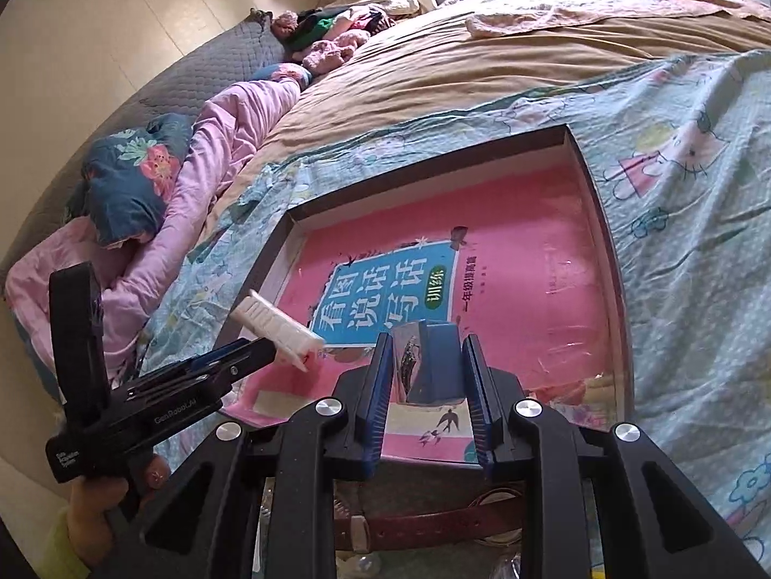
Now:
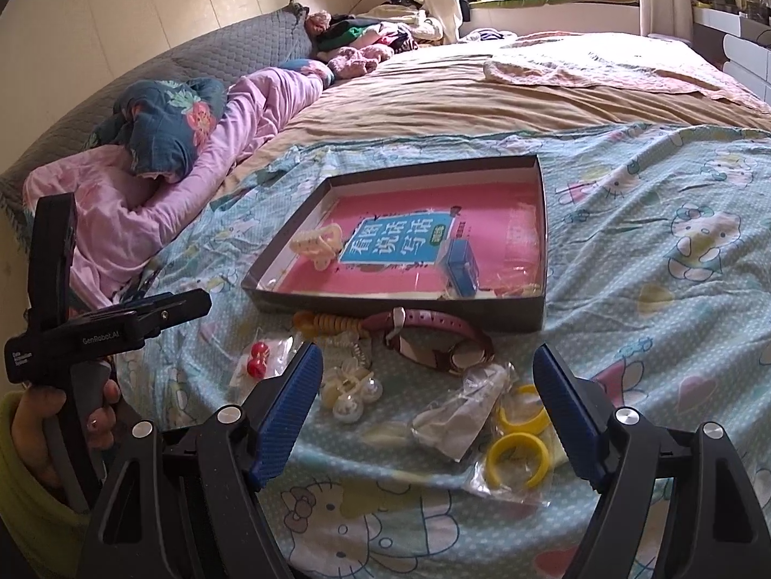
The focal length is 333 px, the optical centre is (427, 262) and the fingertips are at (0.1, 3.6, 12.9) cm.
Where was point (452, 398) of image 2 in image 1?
out of view
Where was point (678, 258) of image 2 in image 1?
out of view
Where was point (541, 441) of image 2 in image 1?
out of view
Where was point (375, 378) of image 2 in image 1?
[367, 553]
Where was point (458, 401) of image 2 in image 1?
out of view
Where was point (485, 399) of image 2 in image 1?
out of view
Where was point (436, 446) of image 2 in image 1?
out of view
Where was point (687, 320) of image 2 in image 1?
out of view
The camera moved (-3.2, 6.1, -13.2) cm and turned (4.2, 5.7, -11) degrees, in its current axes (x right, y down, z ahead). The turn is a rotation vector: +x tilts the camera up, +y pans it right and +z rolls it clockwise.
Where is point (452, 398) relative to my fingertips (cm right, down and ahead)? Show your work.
Match in image 1: out of view, so can't triangulate
Depth by eye ~ 19.5 cm
Right of the camera ~ 1.5 cm
Down from the camera ~ 8.5 cm
From the fingertips = (right, down, depth) - fingertips = (1.5, 8.5, 19.5) - (0.1, 3.6, 12.9) = (1.4, 4.9, 6.6) cm
Would the fingertips close on that exact spot? no
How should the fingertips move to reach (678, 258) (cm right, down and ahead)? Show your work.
Match in image 1: out of view, so can't triangulate
Depth by eye ~ 23.7 cm
Right of the camera ~ 22.6 cm
Down from the camera ~ -0.3 cm
From the fingertips = (right, down, depth) - fingertips = (22.6, -0.3, 23.7) - (0.1, 3.6, 12.9) = (22.5, -3.9, 10.8) cm
Would the fingertips close on that exact spot? no
